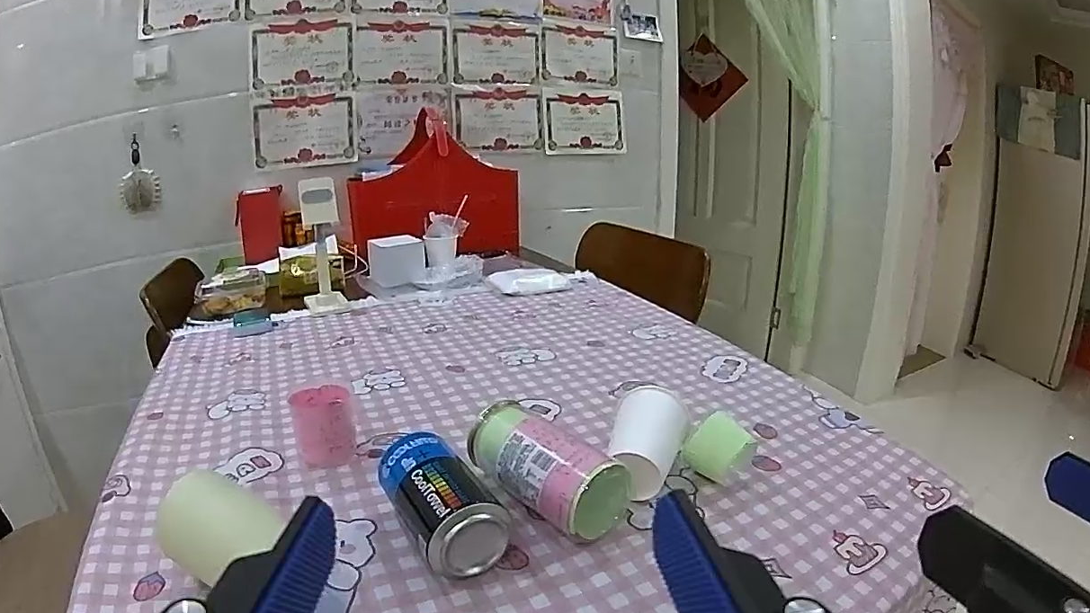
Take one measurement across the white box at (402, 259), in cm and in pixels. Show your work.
Actual span ≈ 11.6 cm
Opposite edges: (367, 261), (424, 259)
Apparent span = √((424 − 367)² + (261 − 259)²) = 57 px
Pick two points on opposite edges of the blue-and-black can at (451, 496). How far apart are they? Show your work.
Actual span ≈ 6.0 cm
Opposite edges: (410, 532), (476, 476)
Apparent span = √((476 − 410)² + (532 − 476)²) = 87 px
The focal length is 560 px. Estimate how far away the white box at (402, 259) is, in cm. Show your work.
Depth = focal length × actual span ÷ apparent span = 560 × 11.6 ÷ 57 = 114.0 cm
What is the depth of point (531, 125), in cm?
150.7
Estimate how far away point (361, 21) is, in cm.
123.2
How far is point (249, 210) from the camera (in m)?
1.18
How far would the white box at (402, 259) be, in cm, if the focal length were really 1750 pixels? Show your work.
Depth = focal length × actual span ÷ apparent span = 1750 × 11.6 ÷ 57 = 356.1 cm
